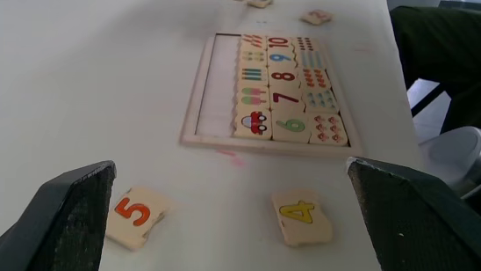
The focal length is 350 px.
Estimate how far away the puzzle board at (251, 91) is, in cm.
30.9
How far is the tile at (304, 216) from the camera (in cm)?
21.0
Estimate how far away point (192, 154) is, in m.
0.250
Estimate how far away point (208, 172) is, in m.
0.236
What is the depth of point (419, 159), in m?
0.246
